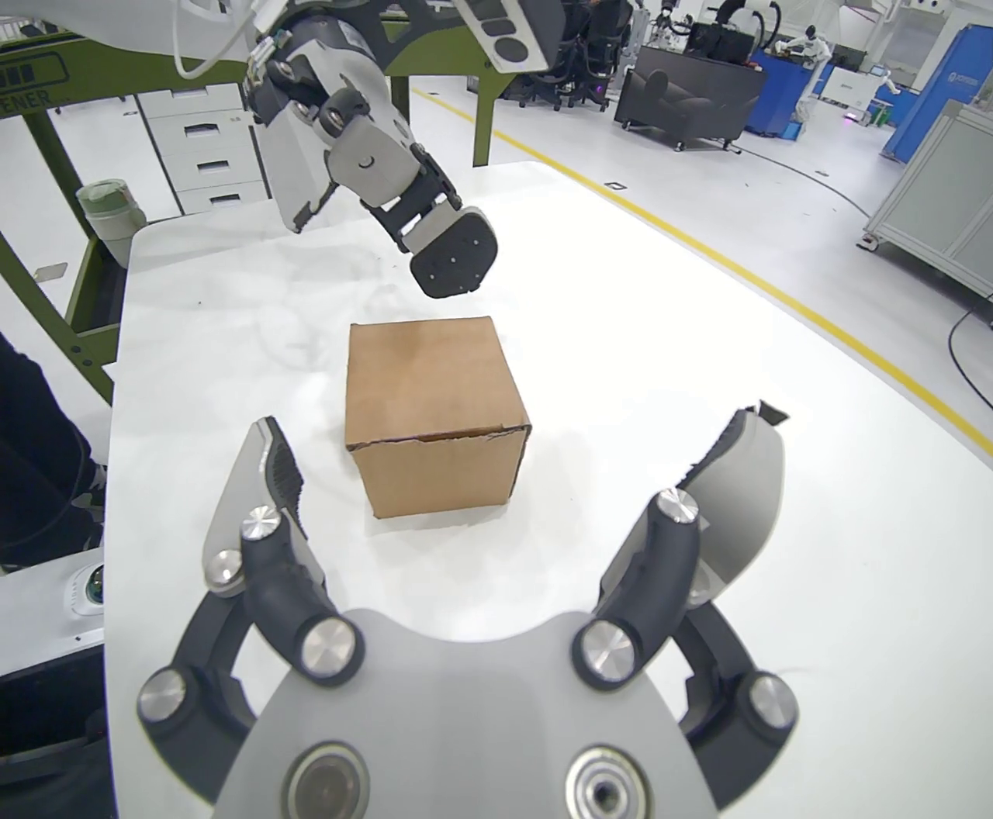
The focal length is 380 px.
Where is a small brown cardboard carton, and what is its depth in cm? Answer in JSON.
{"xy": [436, 419], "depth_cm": 17.3}
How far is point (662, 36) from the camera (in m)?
3.214
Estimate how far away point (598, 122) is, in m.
3.662
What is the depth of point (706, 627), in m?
0.074
